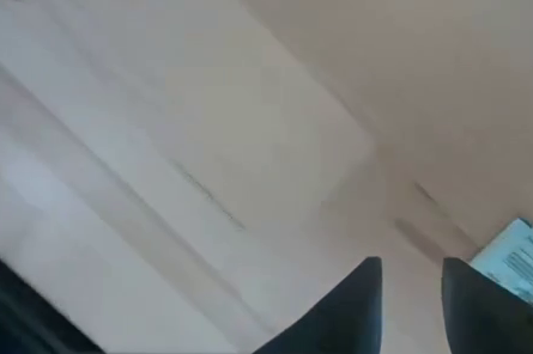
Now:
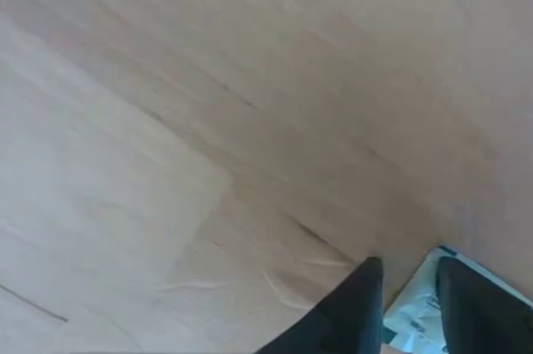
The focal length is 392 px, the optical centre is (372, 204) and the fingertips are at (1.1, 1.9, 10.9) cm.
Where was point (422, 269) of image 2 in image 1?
[505, 233]
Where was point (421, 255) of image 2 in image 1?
[505, 221]
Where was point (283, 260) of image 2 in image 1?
[406, 213]
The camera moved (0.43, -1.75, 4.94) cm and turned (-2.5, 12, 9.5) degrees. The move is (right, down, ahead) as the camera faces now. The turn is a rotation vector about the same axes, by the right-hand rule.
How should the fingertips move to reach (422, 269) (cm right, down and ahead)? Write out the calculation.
Same point in image 1: (505, 233)
Lens distortion: small
Corrected for the turn = (505, 233) rotated by (2.5, -12, -9.5) degrees = (420, 200)
Disparity in y = 200 - 269 = -69 px
Pixels from centre = 200 - 204 = -4 px
Depth = (focal length * move down - pixels from centre * move ahead) / disparity = (392 * (-1.75) - (-4) * 4.94) / (-69) = (-686 - (-19.76)) / (-69) = -666.24 / (-69) = 9.7 cm
Right of the camera = (x - centre x) * depth / focal length = (422 - 372) * 9.7 / 392 = 1.2 cm
Down from the camera = (y - centre y) * depth / focal length = (269 - 204) * 9.7 / 392 = 1.6 cm
From the fingertips = (right, down, depth) - fingertips = (1.2, 1.6, 9.7) - (1.1, 1.9, 10.9) = (0.1, -0.3, -1.2) cm
Between the fingers? yes
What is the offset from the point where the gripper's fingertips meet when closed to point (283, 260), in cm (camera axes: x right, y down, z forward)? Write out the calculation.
Same point in image 1: (406, 213)
Lens distortion: small
Corrected for the turn = (406, 213) rotated by (2.5, -12, -9.5) degrees = (324, 197)
Disparity in y = 197 - 260 = -63 px
Pixels from centre = 197 - 204 = -7 px
Depth = (focal length * move down - pixels from centre * move ahead) / disparity = (392 * (-1.75) - (-7) * 4.94) / (-63) = (-686 - (-34.58)) / (-63) = -651.42 / (-63) = 10.3 cm
Right of the camera = (x - centre x) * depth / focal length = (283 - 372) * 10.3 / 392 = -2.3 cm
Down from the camera = (y - centre y) * depth / focal length = (260 - 204) * 10.3 / 392 = 1.5 cm
From the fingertips = (right, down, depth) - fingertips = (-2.3, 1.5, 10.3) - (1.1, 1.9, 10.9) = (-3.4, -0.4, -0.6) cm
Between the fingers? maybe
